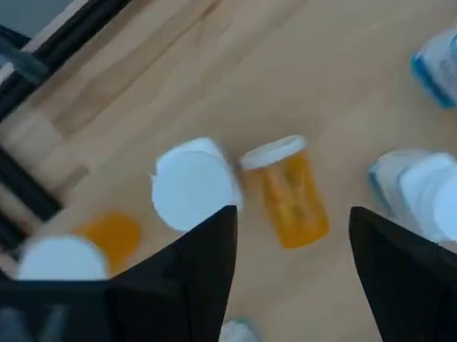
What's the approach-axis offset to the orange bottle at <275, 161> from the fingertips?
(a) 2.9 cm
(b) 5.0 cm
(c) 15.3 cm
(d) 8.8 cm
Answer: (d) 8.8 cm
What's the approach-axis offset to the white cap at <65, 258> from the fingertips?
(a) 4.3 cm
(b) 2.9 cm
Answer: (a) 4.3 cm
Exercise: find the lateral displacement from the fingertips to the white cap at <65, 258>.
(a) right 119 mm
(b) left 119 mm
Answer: (b) left 119 mm
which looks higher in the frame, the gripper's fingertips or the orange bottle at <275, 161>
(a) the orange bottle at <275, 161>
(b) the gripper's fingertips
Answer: (a) the orange bottle at <275, 161>
